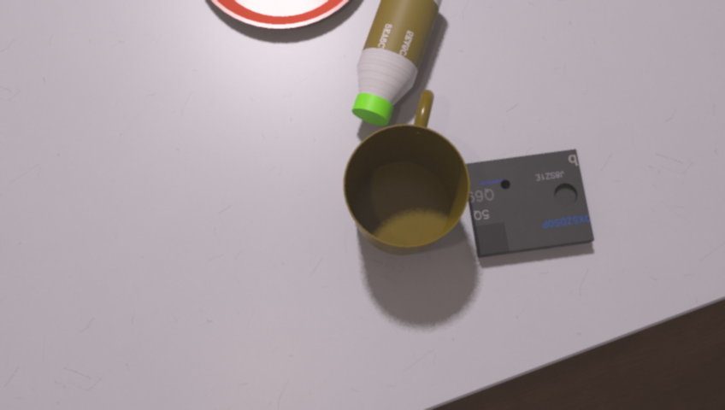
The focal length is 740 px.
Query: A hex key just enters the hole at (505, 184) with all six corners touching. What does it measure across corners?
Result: ~0.8 cm
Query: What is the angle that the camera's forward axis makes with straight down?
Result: ~12°
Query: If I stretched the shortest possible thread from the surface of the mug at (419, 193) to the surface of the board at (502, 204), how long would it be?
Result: ~1.4 cm
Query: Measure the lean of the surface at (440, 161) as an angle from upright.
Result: ~4°
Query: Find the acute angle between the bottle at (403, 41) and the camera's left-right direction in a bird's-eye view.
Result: ~71°
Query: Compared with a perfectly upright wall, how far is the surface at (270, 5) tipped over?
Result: ~90°
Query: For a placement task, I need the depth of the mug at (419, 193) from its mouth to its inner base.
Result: ~7.7 cm
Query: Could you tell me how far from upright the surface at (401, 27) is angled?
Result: ~85°
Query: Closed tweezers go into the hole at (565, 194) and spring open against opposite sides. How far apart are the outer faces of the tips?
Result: ~1.8 cm
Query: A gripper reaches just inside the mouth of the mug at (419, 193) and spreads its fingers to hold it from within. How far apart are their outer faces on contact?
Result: ~8.4 cm
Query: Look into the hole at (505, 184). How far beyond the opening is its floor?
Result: ~1.2 cm
